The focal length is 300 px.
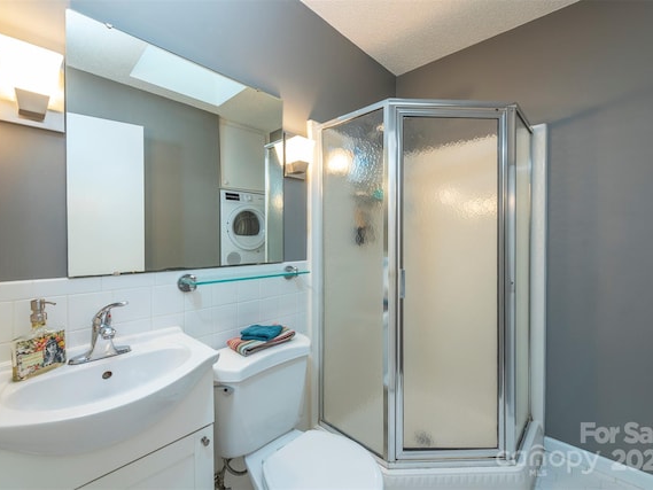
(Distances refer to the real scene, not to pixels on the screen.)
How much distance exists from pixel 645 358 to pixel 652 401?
0.68 feet

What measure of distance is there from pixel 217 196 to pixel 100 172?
0.43 m

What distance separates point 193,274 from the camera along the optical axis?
50.5 inches

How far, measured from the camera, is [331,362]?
173 centimetres

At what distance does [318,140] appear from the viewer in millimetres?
1737

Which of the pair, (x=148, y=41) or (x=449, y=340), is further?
(x=449, y=340)

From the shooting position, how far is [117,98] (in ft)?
3.66

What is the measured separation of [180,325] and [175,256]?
0.28 metres

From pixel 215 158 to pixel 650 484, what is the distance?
262 centimetres

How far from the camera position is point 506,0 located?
1.61 meters

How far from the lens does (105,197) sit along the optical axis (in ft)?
3.54

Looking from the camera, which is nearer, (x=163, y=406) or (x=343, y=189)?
(x=163, y=406)

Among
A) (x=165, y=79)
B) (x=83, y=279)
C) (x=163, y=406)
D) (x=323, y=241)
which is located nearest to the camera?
(x=163, y=406)

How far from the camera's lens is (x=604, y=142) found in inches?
61.2

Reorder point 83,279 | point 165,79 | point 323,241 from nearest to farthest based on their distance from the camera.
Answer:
point 83,279
point 165,79
point 323,241

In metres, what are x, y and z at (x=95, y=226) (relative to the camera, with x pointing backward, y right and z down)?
(-1.05, -0.79, -0.06)

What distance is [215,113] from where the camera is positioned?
4.51 ft

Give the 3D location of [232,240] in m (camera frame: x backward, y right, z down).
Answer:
(-1.43, -0.44, -0.02)

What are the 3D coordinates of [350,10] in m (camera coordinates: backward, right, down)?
(-1.70, 0.14, -1.31)

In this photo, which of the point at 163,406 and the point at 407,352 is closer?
the point at 163,406

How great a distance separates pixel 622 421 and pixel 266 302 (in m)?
1.94

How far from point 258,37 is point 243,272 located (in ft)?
3.77

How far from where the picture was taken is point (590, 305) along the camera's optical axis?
161 cm
